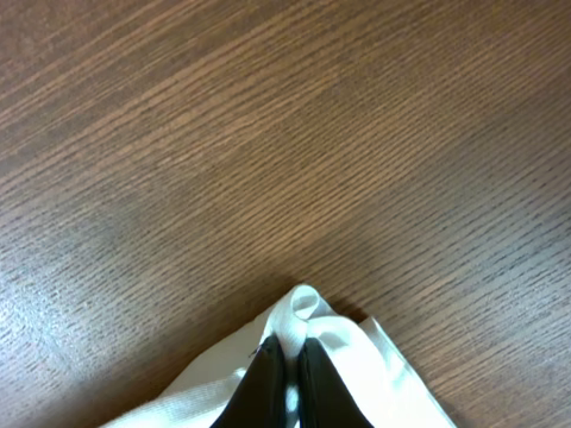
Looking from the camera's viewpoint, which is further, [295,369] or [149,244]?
[149,244]

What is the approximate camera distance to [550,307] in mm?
170

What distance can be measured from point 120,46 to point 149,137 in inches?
1.48

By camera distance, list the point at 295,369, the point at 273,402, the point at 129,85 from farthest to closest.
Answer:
the point at 129,85 → the point at 295,369 → the point at 273,402

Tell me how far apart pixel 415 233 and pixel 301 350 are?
0.100m

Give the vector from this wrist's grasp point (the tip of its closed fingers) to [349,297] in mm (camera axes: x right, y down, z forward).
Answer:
(25, 2, 74)

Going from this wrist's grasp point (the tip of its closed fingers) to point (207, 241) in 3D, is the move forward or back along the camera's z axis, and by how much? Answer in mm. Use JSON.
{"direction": "forward", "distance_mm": 71}

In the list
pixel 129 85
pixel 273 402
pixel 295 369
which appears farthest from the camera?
pixel 129 85

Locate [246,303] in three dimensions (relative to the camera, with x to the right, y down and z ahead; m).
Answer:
(-0.017, 0.039, 0.169)

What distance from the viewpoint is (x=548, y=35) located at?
0.515 feet

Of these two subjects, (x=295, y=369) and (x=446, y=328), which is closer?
(x=295, y=369)

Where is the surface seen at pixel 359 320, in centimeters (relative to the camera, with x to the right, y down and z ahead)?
(3.3, 4.7, 17.0)

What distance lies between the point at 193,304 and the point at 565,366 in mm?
173

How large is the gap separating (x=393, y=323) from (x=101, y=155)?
145 millimetres

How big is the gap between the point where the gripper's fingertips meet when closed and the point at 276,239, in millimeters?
75

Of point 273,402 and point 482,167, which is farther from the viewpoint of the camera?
point 482,167

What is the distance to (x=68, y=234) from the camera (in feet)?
0.543

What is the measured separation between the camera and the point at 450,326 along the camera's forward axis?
0.561 feet

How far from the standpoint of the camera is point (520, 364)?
0.569 ft

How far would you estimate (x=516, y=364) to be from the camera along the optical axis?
0.173 metres

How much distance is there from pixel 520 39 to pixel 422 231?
9.0 centimetres

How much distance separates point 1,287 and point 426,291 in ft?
0.604

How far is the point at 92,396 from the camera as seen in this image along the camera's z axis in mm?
174

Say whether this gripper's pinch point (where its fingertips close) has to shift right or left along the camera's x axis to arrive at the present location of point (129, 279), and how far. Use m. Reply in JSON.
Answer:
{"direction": "left", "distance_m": 0.070}

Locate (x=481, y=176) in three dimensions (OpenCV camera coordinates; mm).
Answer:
(85, -16, 163)

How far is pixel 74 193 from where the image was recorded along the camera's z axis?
0.537ft

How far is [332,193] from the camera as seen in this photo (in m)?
0.164
